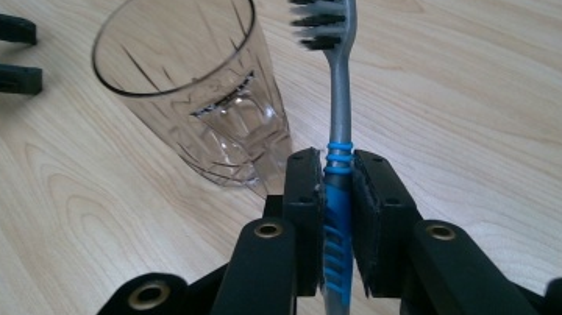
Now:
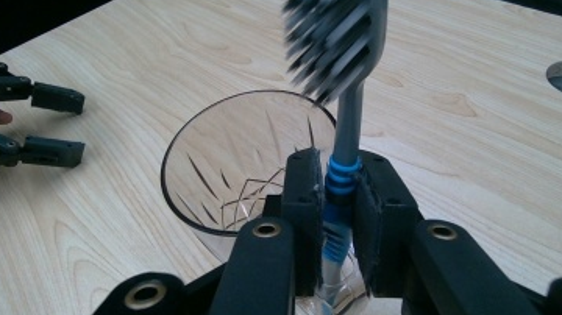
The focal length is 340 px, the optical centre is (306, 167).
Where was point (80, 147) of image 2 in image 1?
[37, 72]
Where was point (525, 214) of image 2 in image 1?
[459, 97]
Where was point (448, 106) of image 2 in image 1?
[396, 5]
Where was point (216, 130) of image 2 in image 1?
[147, 23]
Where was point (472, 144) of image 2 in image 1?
[416, 38]
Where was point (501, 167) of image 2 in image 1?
[442, 57]
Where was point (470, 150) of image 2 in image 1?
[414, 44]
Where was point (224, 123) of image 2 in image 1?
[154, 16]
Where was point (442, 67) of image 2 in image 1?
out of view
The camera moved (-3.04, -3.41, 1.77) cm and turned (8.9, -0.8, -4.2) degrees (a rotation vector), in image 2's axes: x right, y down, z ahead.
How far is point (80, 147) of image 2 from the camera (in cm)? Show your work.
In image 1: (37, 72)
Lens distortion: small
Without the rotation = (37, 72) rotated by (-8.9, 0.8, 4.2) degrees = (59, 109)
Shift in y = 109 − 147 = -38 px
Pixels from centre = 109 − 167 = -58 px
Depth = (focal length × move down − pixels from centre × move ahead) / shift = (340 × (-3.41) − (-58) × 1.77) / (-38) = (-1159.4 − (-102.66)) / (-38) = -1056.74 / (-38) = 27.8 cm
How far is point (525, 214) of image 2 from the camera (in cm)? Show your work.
In image 1: (459, 97)
Lens distortion: small
Without the rotation = (459, 97) rotated by (-8.9, 0.8, 4.2) degrees = (465, 162)
Shift in x = 465 − 525 = -60 px
Pixels from centre = 465 − 306 = 159 px
Depth = (focal length × move right − pixels from centre × move ahead) / shift = (340 × (-3.04) − 159 × 1.77) / (-60) = (-1033.6 − 281.43) / (-60) = -1315.03 / (-60) = 21.9 cm
